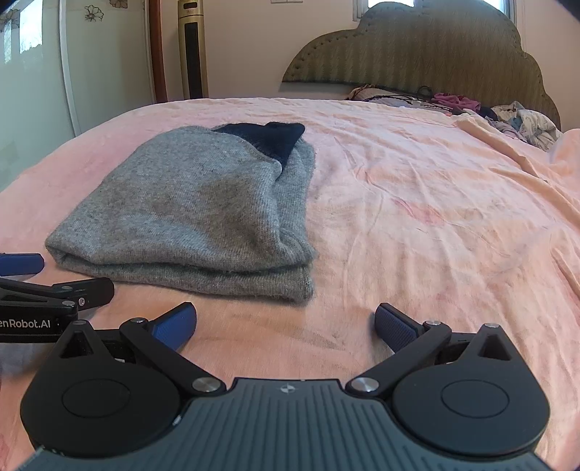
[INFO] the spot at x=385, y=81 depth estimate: 120.4 cm
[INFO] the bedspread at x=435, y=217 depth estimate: 21.1 cm
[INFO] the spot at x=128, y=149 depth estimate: 37.8 cm
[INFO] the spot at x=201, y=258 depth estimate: 14.5 cm
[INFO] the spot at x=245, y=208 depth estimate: 15.7 cm
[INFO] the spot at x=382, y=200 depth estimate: 23.4 cm
